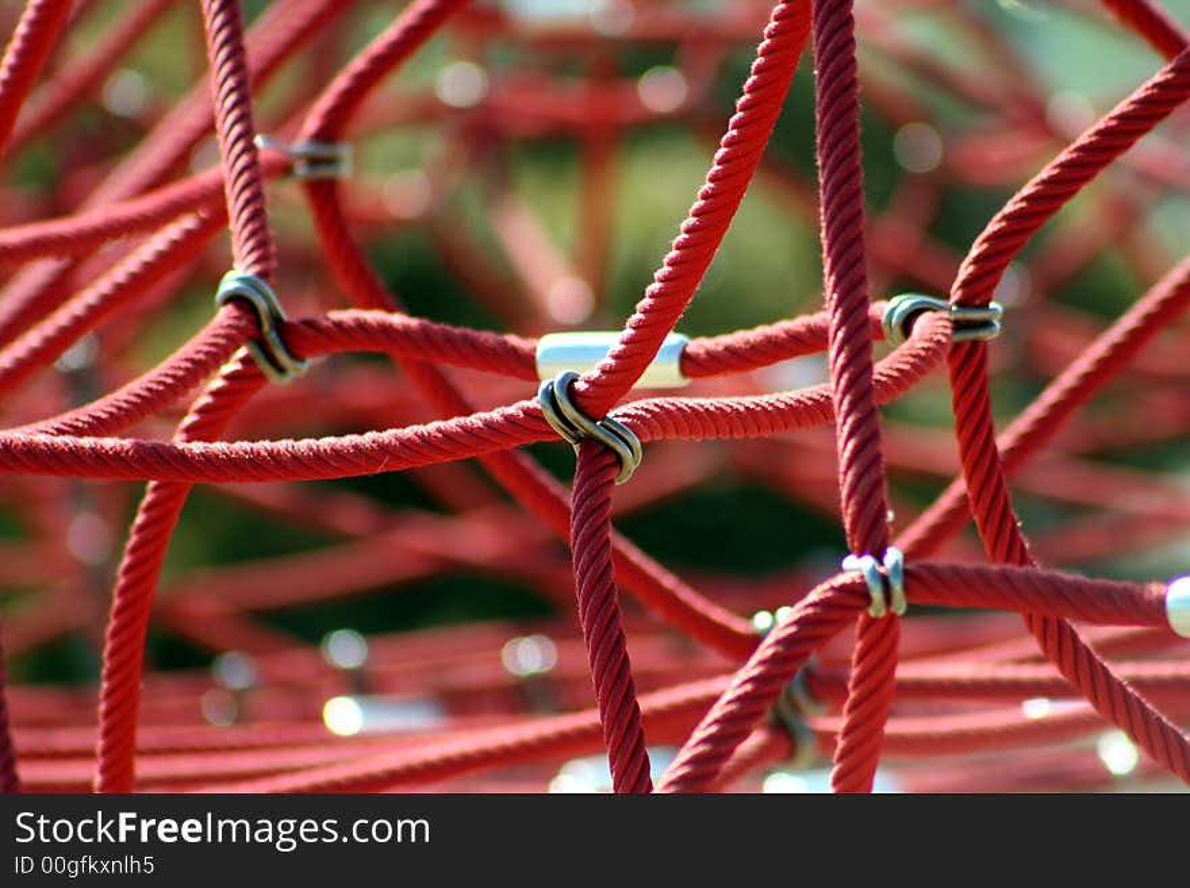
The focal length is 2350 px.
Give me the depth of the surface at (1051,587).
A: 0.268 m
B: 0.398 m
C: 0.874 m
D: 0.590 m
C
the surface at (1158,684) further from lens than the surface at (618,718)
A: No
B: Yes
B
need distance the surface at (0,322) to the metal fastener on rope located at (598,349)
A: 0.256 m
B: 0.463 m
B
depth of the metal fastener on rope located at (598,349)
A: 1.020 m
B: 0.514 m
A
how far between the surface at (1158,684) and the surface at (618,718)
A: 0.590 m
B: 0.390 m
B
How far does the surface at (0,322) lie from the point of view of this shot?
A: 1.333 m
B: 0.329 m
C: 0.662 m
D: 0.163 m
A
